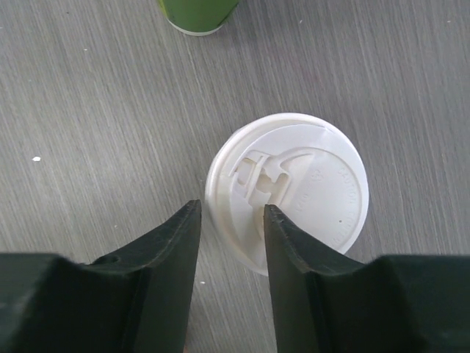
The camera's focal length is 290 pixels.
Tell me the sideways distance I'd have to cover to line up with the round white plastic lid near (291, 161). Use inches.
right: 1.2 in
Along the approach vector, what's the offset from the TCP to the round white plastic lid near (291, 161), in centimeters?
1.4 cm
